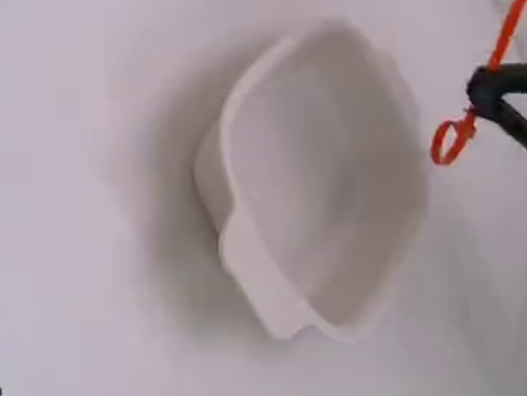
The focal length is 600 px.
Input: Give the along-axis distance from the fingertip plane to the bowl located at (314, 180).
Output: 0.259 meters
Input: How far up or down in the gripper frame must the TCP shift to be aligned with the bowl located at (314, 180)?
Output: down 0.106 meters
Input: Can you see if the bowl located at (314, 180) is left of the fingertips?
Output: no
